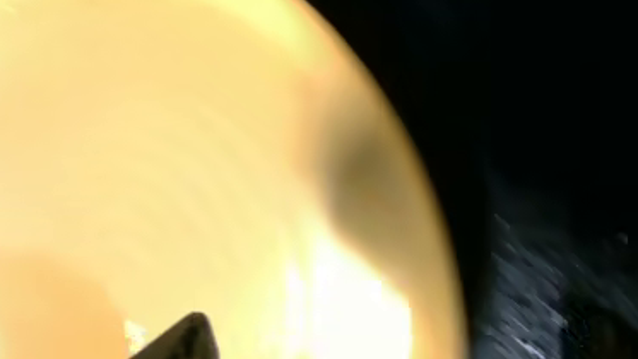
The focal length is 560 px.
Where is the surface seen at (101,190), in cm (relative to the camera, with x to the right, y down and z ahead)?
(-5.5, 0.3, 14.8)

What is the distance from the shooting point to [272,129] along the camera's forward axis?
0.419 feet

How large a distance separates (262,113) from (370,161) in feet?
0.090

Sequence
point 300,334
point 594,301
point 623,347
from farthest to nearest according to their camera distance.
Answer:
point 300,334 > point 594,301 > point 623,347

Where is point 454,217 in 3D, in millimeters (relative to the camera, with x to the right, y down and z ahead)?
(29, 8, 118)

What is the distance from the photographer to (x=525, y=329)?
0.383ft

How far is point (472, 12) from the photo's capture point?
0.109 meters

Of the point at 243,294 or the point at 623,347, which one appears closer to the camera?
the point at 623,347

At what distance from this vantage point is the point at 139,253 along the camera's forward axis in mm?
148

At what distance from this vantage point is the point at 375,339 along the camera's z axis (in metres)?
0.129

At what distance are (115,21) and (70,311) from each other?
0.261ft

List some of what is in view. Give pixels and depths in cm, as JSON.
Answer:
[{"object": "wet tray", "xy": [519, 289], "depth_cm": 11.6}, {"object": "yellow plate", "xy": [127, 151], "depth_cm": 14.3}]

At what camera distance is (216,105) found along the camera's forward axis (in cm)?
13.2

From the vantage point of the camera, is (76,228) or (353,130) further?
(76,228)

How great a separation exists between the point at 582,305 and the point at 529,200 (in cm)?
2.4

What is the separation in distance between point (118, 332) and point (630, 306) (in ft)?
0.413

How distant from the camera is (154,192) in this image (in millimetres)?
143

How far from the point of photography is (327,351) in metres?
0.134
